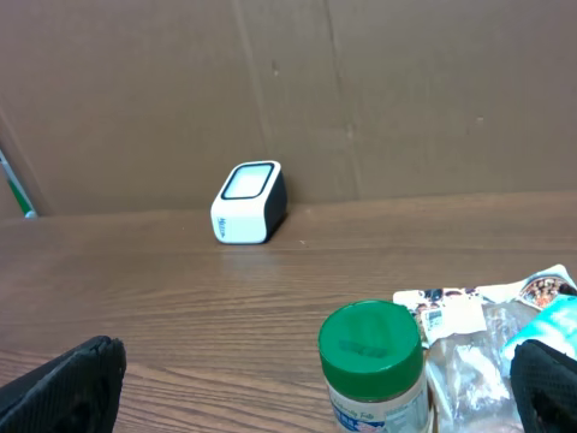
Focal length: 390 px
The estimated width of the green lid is 2.4 inches.
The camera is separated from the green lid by 9.2 inches.
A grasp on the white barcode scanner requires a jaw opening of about 4.5 inches.
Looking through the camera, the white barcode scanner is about 22.1 inches away.
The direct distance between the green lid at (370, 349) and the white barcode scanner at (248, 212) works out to 14.4 inches.
